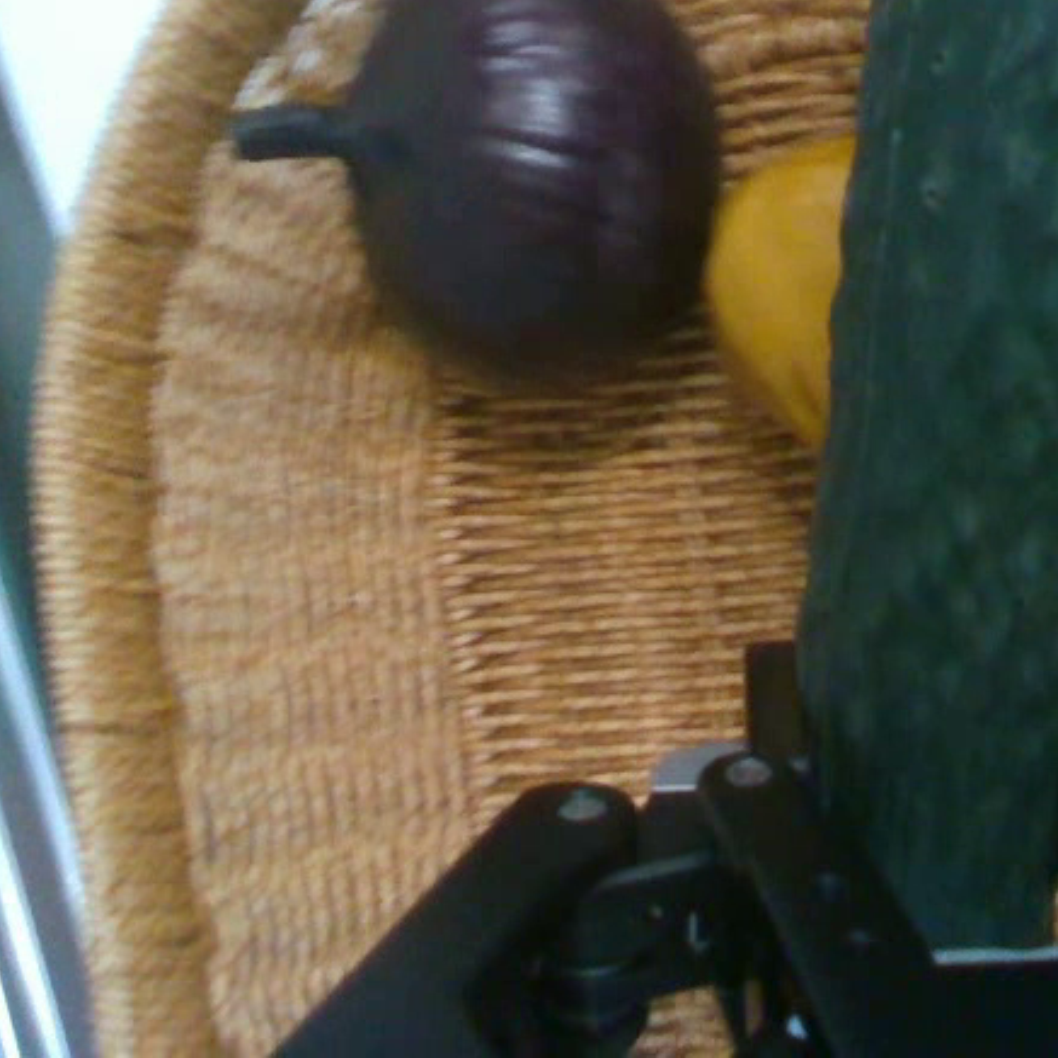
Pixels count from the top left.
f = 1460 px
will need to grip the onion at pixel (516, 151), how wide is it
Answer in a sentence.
To fit around the onion at pixel (516, 151), the fingers should spread 7.1 cm.
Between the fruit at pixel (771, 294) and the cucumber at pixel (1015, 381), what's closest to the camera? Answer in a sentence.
Between the fruit at pixel (771, 294) and the cucumber at pixel (1015, 381), the lens is nearest to the cucumber.
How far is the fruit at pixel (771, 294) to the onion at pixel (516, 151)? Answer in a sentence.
Taking depth into account, the fruit at pixel (771, 294) and the onion at pixel (516, 151) are 5.0 cm apart.
